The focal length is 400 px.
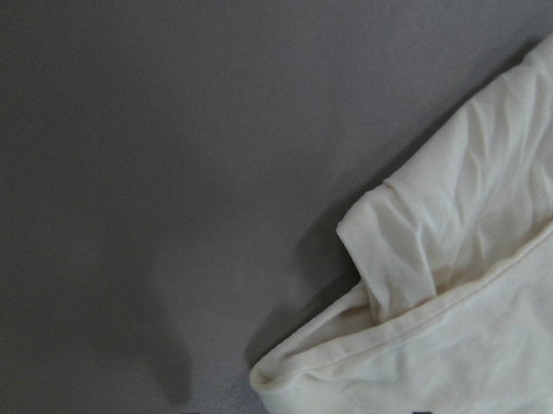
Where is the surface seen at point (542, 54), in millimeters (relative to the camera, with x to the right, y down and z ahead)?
(107, -63, 161)

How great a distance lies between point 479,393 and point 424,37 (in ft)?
0.485

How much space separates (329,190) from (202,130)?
5.4 cm

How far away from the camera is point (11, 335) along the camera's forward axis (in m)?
0.135

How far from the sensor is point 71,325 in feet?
0.461

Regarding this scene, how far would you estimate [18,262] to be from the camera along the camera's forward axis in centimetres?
13.3

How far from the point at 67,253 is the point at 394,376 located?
0.128m

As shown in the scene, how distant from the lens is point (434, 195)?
0.152 meters

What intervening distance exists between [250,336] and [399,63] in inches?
4.85

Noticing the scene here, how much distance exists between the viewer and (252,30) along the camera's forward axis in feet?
0.467

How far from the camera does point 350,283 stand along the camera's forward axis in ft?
0.544

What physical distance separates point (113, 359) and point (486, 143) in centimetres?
16.3

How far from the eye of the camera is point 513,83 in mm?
160

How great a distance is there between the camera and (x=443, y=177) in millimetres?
154

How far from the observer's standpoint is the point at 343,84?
0.154 metres

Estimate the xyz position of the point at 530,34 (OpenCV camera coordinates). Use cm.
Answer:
(11.0, -7.6, 17.3)

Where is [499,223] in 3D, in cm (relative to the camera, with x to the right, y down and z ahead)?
(9.4, 0.6, 17.0)

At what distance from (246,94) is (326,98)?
0.031 metres

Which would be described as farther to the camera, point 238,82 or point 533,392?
point 533,392

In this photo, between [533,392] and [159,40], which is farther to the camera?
[533,392]

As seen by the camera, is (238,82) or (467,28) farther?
(467,28)
